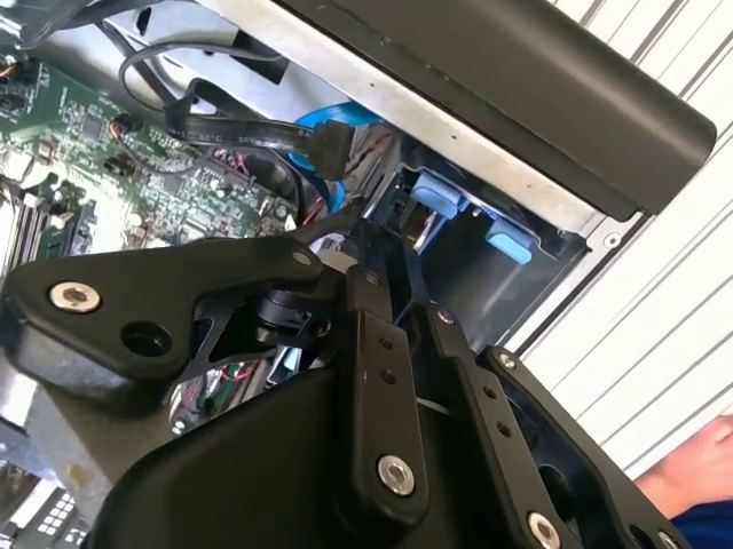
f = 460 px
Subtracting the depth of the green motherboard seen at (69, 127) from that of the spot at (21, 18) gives -153 mm.
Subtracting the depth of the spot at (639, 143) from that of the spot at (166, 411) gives -58 mm.
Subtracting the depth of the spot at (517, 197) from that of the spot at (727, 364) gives 212 mm.
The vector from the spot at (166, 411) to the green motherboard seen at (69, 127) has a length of 297 mm.
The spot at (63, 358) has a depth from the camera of 64 mm.
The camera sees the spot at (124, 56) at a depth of 282 mm.
